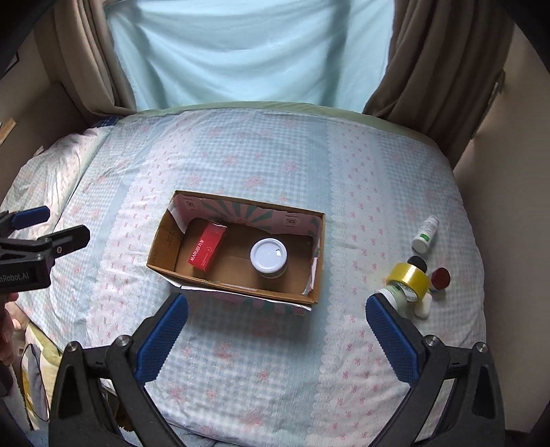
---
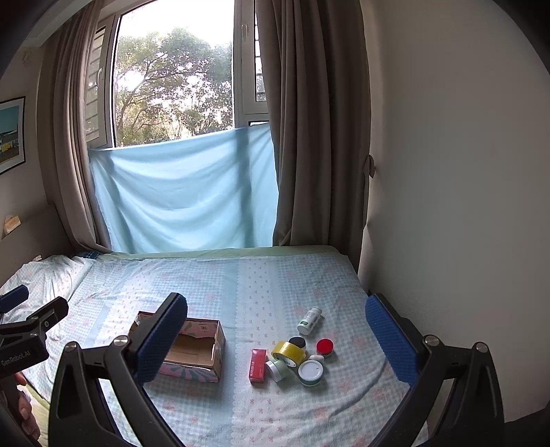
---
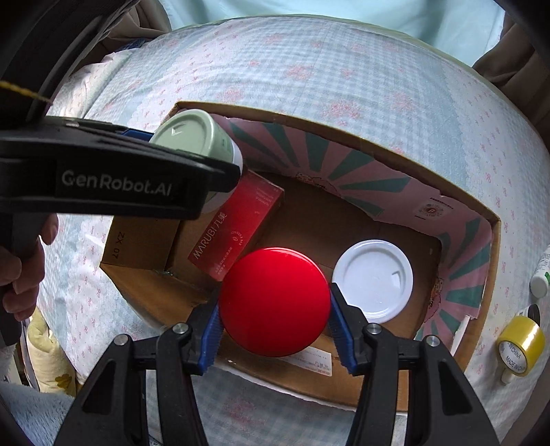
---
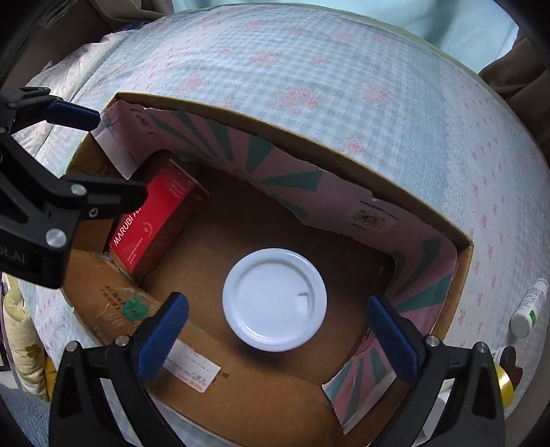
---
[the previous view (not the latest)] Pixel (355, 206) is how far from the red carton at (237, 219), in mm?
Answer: 122 mm.
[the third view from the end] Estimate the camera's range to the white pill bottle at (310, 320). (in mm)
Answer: 661 mm.
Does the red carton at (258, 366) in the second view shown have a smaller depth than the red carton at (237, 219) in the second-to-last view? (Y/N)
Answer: N.
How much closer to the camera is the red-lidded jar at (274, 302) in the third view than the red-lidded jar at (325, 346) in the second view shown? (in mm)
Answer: 482 mm.
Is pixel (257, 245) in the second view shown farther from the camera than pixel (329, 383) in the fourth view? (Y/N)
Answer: Y.
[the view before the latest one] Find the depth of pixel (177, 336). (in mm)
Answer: 69 mm.
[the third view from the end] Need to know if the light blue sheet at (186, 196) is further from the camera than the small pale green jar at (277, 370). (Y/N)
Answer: Y.
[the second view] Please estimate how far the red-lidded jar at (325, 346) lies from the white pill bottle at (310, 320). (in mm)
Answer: 110 mm.
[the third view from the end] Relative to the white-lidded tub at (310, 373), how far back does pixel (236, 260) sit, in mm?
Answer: 542 mm.
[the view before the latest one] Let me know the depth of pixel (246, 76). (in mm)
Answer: 280 mm.
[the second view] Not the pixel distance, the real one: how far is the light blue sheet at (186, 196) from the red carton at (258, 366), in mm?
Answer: 1025 mm.
